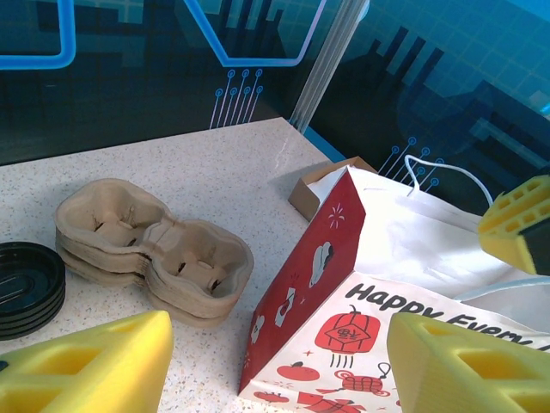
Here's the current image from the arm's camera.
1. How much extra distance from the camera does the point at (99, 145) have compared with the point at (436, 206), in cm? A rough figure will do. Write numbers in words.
twenty-seven centimetres
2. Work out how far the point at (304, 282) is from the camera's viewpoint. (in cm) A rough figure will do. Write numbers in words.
twenty-nine centimetres
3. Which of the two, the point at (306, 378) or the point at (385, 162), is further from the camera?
the point at (385, 162)
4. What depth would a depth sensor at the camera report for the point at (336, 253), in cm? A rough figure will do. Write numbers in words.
twenty-four centimetres
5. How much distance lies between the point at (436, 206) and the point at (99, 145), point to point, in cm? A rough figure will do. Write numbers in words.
fifty-two centimetres
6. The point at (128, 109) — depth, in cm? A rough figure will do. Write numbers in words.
fifty-five centimetres
